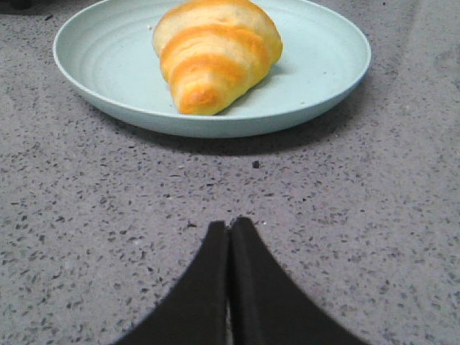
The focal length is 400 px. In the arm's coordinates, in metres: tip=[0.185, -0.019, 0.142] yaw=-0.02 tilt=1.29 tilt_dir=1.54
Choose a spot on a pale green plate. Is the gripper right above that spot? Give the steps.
Pale green plate: pixel (102, 47)
Where the gripper would land: (236, 317)
Gap right in the image ~ -0.089 m
Gap up in the image ~ 0.196 m
Image right, in the arm's axes = (cos(yaw), sin(yaw)) = (cos(-0.02), sin(-0.02)) = (1.000, -0.020)
Image up, in the arm's axes = (-sin(yaw), cos(yaw)) = (0.020, 1.000)
Move = gap right * image right + gap up * image up = -0.089 * (1.000, -0.020) + 0.196 * (0.020, 1.000) = (-0.085, 0.198) m
New position = tip + move = (0.185, -0.019) + (-0.085, 0.198) = (0.100, 0.179) m
Length of the move = sqrt((-0.085)**2 + 0.198**2) = 0.215 m
Lined up (within 0.02 m)? 0.215 >= 0.02, so no
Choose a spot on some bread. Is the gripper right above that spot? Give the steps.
Bread: pixel (216, 44)
Where the gripper would land: (236, 317)
Gap right in the image ~ -0.007 m
Gap up in the image ~ 0.142 m
Image right, in the arm's axes = (cos(yaw), sin(yaw)) = (cos(-0.02), sin(-0.02)) = (1.000, -0.020)
Image up, in the arm's axes = (-sin(yaw), cos(yaw)) = (0.020, 1.000)
Move = gap right * image right + gap up * image up = -0.007 * (1.000, -0.020) + 0.142 * (0.020, 1.000) = (-0.004, 0.142) m
New position = tip + move = (0.185, -0.019) + (-0.004, 0.142) = (0.181, 0.123) m
Length of the move = sqrt((-0.004)**2 + 0.142**2) = 0.142 m
Lined up (within 0.02 m)? 0.142 >= 0.02, so no
